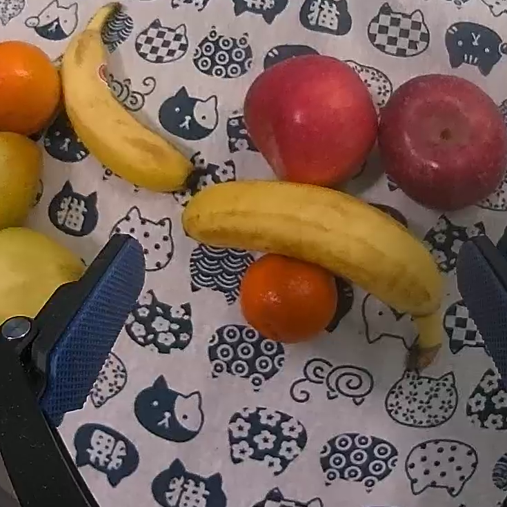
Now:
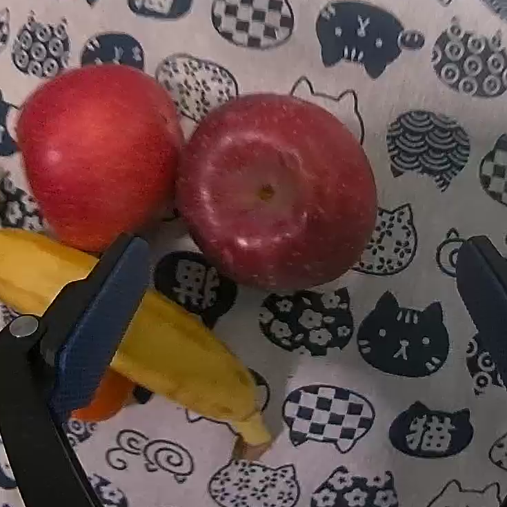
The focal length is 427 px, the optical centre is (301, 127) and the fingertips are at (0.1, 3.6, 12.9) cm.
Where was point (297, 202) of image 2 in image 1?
[470, 137]
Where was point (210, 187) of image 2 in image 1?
[411, 131]
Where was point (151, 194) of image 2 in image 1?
[366, 141]
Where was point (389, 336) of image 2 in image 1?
out of view
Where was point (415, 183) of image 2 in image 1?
out of view
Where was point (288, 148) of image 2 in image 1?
[461, 103]
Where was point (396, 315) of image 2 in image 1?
out of view
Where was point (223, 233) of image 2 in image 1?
[422, 161]
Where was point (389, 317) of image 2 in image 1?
out of view
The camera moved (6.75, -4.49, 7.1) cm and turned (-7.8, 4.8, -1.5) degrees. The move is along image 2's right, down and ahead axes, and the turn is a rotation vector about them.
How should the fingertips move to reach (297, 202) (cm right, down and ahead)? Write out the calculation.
Match in image 1: (470, 137)
Lens distortion: too large to triangulate
Estimated depth ≈ 13.2 cm
Right of the camera = (x - centre x) · depth / focal length = (297 - 301) · 13.2 / 427 = -0.1 cm
Down from the camera = (y - centre y) · depth / focal length = (202 - 127) · 13.2 / 427 = 2.3 cm
Offset = (right, down, depth) - fingertips = (-0.1, 2.3, 13.2) - (0.1, 3.6, 12.9) = (-0.2, -1.3, 0.3) cm
Between the fingers? maybe
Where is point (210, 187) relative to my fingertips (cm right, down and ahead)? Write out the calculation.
Match in image 1: (411, 131)
Lens distortion: small
With the camera's turn undone = (411, 131) rotated by (7.8, -4.8, 1.5) degrees = (375, 75)
Parallax in x = 375 - 210 = 165 px
Pixels from centre = 375 - 301 = 74 px
Depth = (focal length · move right - pixels from centre · move ahead) / parallax = (427 · 6.75 - 74 · 7.1) / 165 = (2882.25 - 525.4) / 165 = 2356.85 / 165 = 14.3 cm
Right of the camera = (x - centre x) · depth / focal length = (210 - 301) · 14.3 / 427 = -3.0 cm
Down from the camera = (y - centre y) · depth / focal length = (187 - 127) · 14.3 / 427 = 2.0 cm
Offset = (right, down, depth) - fingertips = (-3.0, 2.0, 14.3) - (0.1, 3.6, 12.9) = (-3.1, -1.6, 1.4) cm
Between the fingers? no
